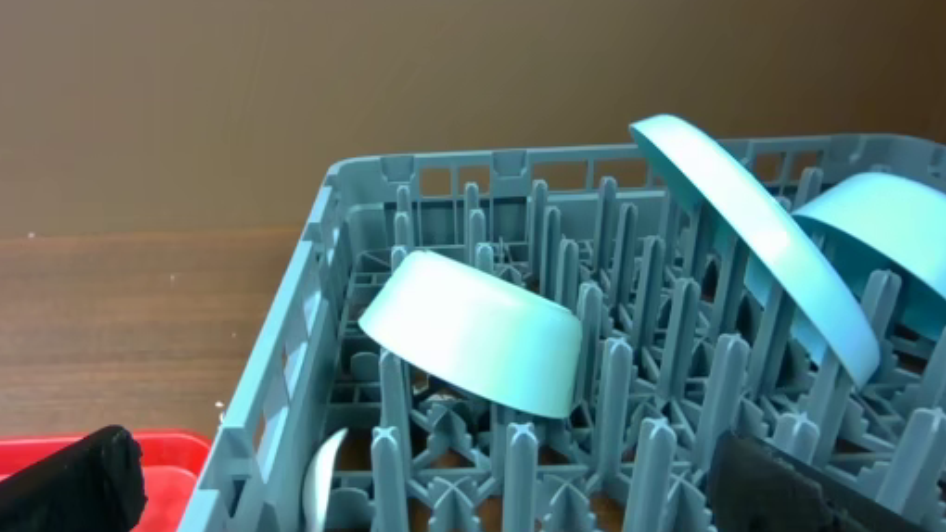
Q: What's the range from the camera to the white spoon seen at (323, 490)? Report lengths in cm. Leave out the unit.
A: 27.1
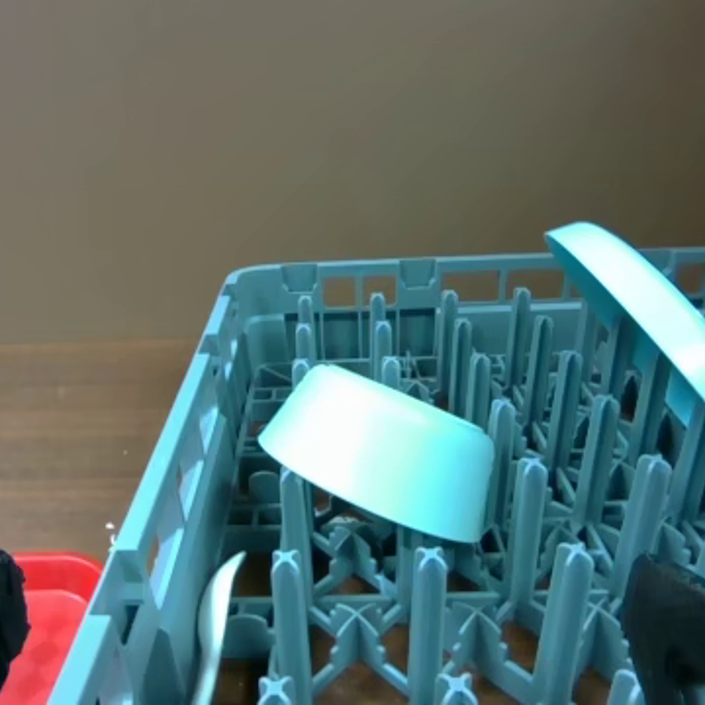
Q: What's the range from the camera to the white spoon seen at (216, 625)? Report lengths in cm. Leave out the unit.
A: 26.9
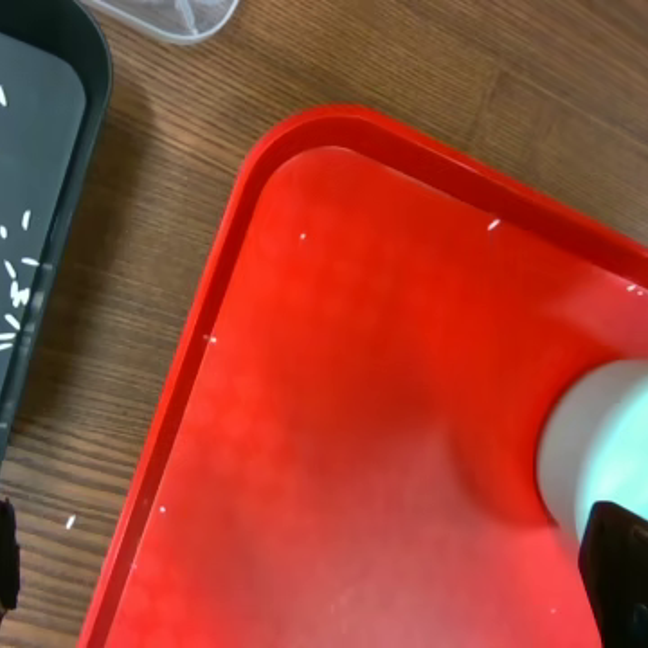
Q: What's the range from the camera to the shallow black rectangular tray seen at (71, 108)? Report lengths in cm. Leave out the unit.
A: 21.6
